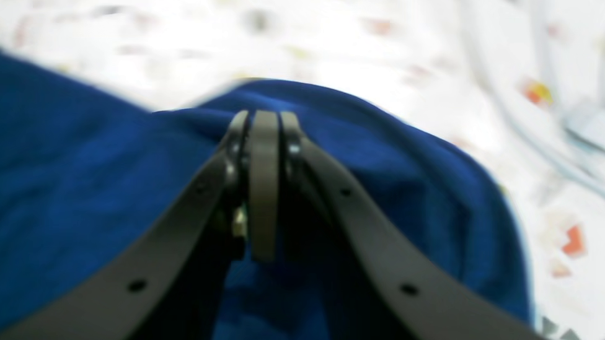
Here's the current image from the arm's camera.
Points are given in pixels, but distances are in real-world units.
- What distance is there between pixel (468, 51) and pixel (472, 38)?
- 0.5 cm
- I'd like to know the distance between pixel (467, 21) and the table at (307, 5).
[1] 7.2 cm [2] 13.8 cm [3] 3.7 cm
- [1]
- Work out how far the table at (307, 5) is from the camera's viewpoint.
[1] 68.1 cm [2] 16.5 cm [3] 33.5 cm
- [2]
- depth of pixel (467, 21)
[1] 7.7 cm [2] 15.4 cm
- [2]
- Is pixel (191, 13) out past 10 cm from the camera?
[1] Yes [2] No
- [1]
